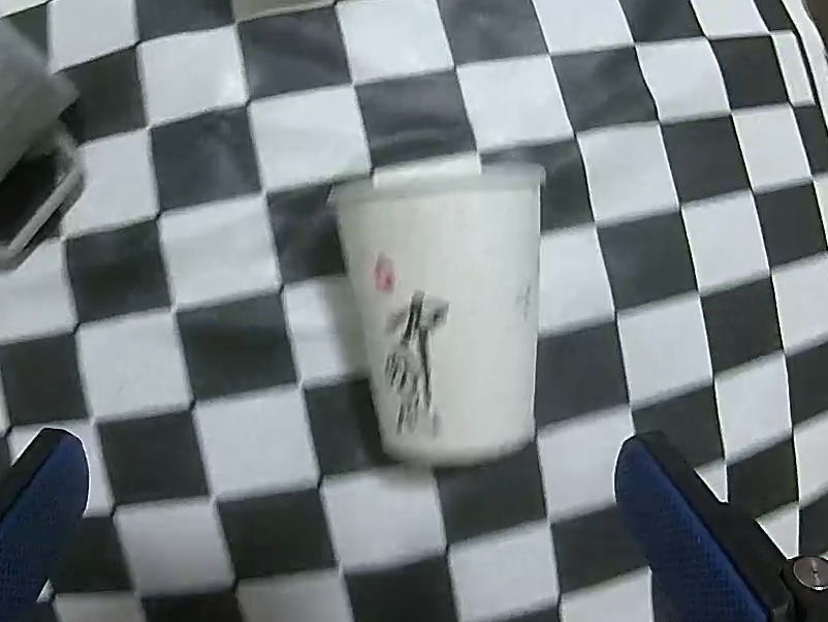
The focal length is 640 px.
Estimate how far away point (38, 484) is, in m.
0.10
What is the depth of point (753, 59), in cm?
26.9
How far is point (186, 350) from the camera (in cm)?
24.9
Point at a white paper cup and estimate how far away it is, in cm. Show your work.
Position in the image: (438, 253)
Edges: (436, 177), (470, 463)
Size in the image = sqrt((470 - 436)**2 + (463 - 177)**2) = 288 px
Physical size ~ 9.1 cm
Distance from the camera = focal length * physical size / size in the image = 640 * 9.1 / 288 = 20.2 cm
